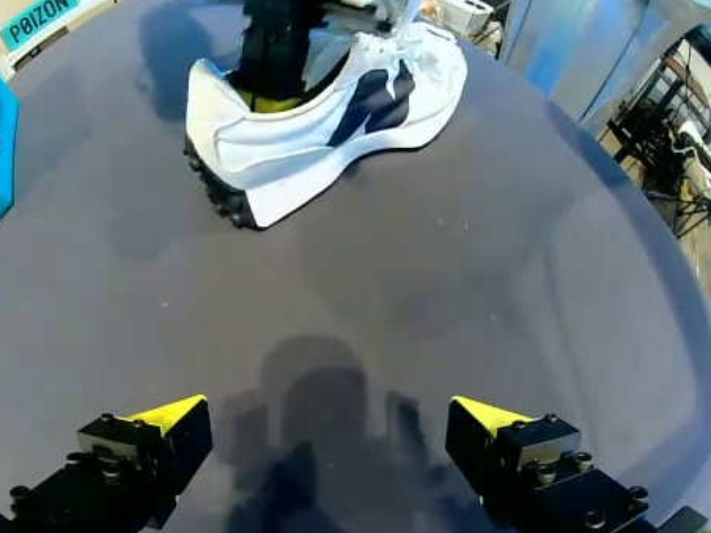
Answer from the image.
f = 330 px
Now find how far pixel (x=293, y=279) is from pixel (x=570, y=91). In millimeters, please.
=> Straight line: 737 millimeters.
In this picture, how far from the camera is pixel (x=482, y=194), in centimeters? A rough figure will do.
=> Depth: 27 centimeters.
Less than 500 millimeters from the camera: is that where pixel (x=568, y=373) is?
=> Yes.
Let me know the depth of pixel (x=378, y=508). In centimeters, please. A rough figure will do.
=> Depth: 17 centimeters.
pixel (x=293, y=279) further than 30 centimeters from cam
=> No.
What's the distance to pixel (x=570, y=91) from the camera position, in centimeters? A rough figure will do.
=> 55 centimeters, roughly.
